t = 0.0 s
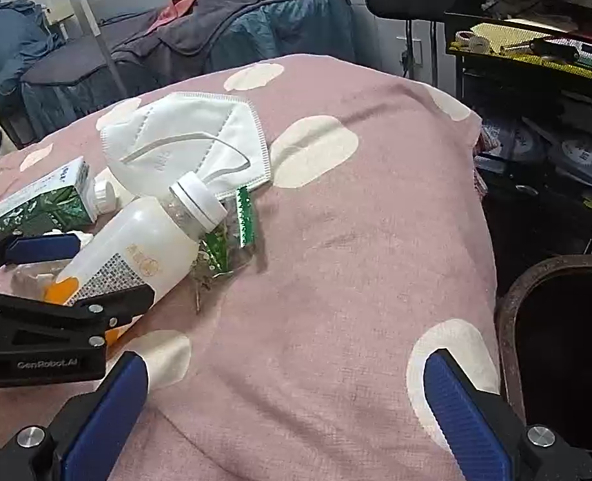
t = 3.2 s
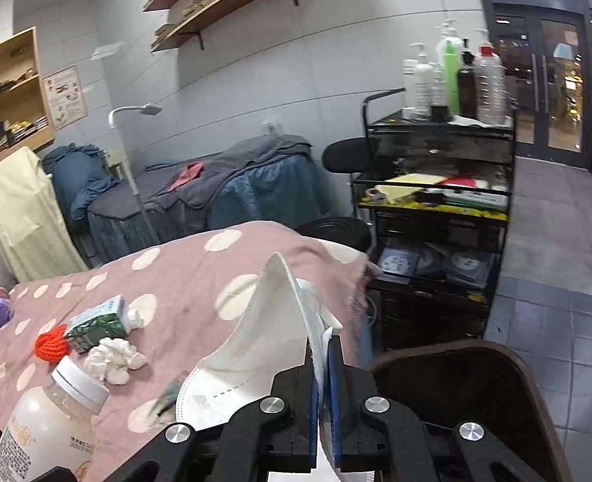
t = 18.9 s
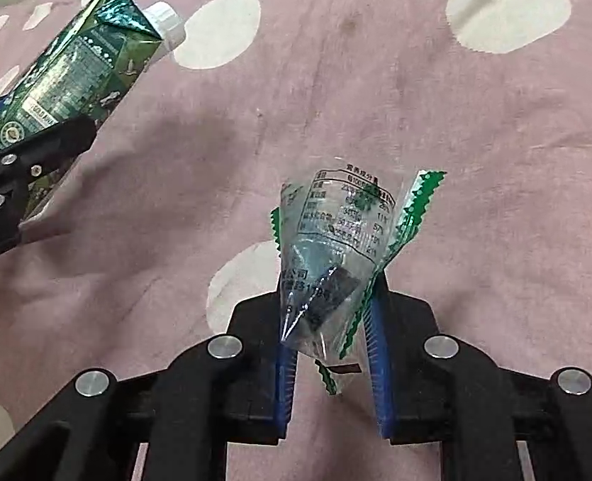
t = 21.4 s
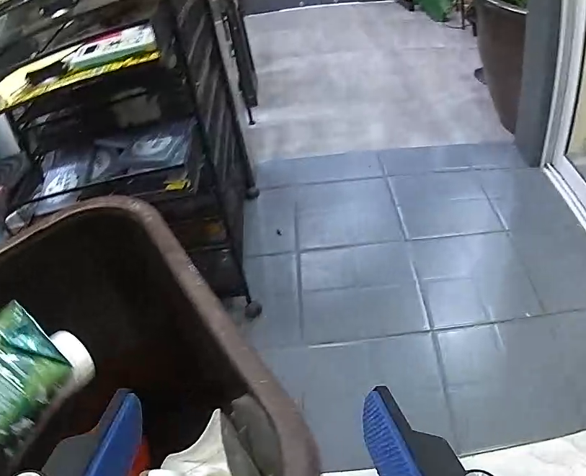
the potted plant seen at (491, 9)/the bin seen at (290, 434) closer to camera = bin
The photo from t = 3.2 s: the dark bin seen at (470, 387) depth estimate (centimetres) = 30.1
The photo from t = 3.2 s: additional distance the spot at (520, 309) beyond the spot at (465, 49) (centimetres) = 50.7
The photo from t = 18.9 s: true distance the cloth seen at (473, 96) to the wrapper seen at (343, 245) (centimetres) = 12.5
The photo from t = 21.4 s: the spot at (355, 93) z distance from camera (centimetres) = 218.9
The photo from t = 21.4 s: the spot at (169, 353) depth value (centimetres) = 41.7
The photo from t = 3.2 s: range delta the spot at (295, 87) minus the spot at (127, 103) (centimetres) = -96.4
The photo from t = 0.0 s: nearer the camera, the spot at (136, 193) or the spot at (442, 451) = spot at (442, 451)
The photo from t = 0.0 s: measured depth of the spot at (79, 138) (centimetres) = 46.2
